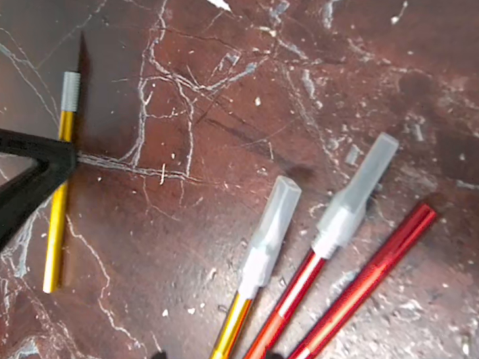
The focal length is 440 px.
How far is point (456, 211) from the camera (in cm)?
15.0
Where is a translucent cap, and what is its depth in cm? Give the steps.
Position in the image: (270, 235)
Edge pixels: (245, 298), (289, 179)
Size in pixels = √((289 − 245)² + (298 − 179)²) = 127 px
Physical size ≈ 4.9 cm
Depth = focal length × physical size ÷ size in pixels = 440 × 4.9 ÷ 127 = 17.0 cm
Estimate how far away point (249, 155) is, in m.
0.191
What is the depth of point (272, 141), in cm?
18.6
